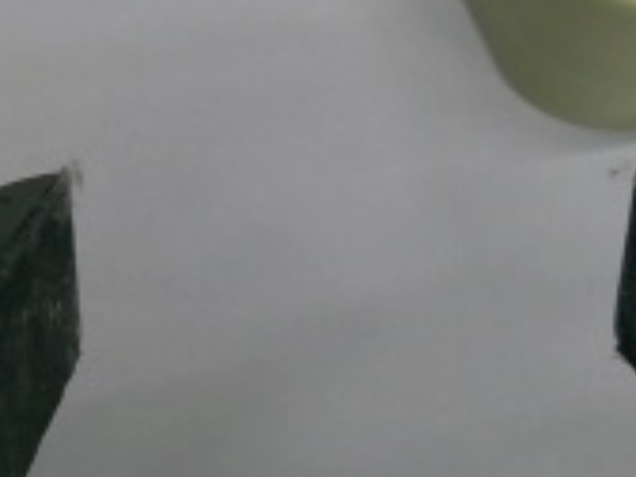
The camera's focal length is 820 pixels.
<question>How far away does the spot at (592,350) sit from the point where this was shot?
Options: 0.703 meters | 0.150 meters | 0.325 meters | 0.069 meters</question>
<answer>0.150 meters</answer>
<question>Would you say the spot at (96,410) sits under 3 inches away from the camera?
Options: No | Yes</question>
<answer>No</answer>
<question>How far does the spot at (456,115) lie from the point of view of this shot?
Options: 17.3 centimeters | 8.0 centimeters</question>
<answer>17.3 centimeters</answer>
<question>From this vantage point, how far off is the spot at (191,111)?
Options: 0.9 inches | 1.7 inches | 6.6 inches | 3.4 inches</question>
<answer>6.6 inches</answer>
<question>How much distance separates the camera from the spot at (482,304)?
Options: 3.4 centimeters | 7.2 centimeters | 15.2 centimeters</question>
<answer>15.2 centimeters</answer>
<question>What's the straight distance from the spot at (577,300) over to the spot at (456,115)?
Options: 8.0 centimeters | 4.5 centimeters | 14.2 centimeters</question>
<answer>4.5 centimeters</answer>
